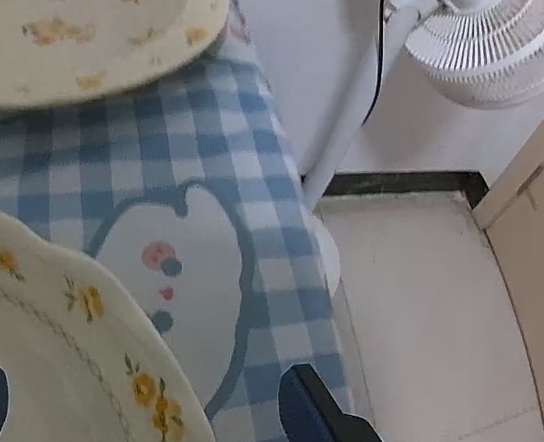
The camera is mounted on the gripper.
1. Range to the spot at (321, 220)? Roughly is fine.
Around 1.11 m.
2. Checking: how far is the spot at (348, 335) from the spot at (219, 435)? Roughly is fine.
Roughly 0.86 m.
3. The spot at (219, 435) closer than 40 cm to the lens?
Yep
